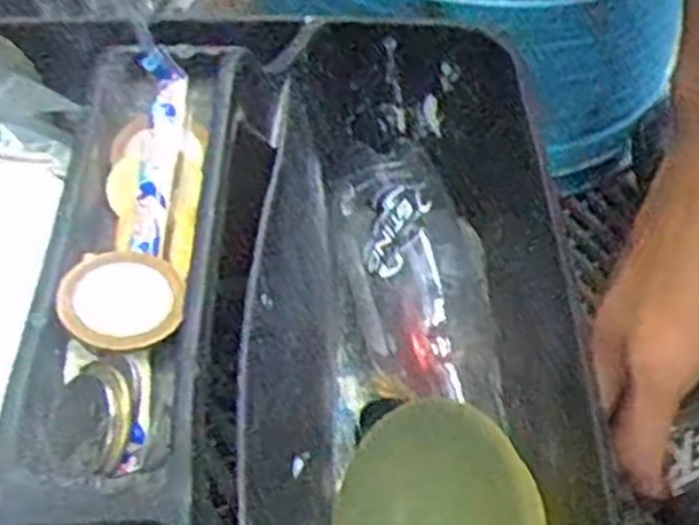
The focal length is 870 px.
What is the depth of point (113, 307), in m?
0.208
